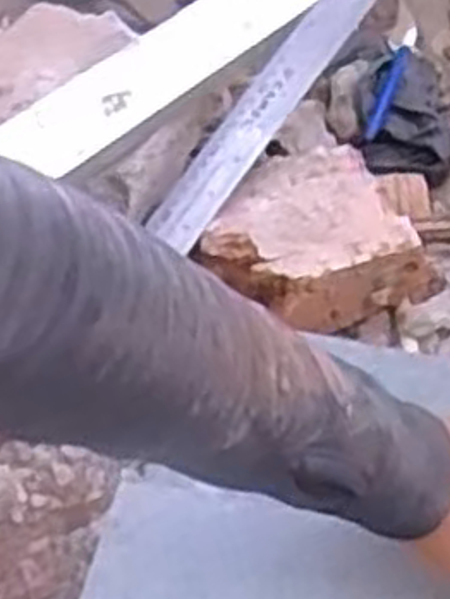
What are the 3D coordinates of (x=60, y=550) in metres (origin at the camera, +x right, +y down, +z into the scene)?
(-0.081, 0.124, 0.598)

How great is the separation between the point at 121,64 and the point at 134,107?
3.0 cm

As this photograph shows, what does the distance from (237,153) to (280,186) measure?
33 millimetres

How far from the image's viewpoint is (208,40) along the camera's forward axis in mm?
711

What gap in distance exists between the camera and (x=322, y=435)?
1.349 ft

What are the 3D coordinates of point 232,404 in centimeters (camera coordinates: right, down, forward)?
(0.3, 3.4, 38.5)

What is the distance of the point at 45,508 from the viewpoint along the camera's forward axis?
0.618 m

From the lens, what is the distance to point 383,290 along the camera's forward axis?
66.9cm

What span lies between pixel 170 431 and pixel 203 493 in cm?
17.8

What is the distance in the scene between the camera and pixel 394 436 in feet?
1.442

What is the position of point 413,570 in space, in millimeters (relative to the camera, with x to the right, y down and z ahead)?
(84, 120, 528)

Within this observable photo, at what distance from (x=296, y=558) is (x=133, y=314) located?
0.228 m

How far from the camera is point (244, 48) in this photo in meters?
0.713

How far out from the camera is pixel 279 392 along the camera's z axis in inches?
15.71

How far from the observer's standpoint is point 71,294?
321 millimetres

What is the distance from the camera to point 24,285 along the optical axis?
31.0cm
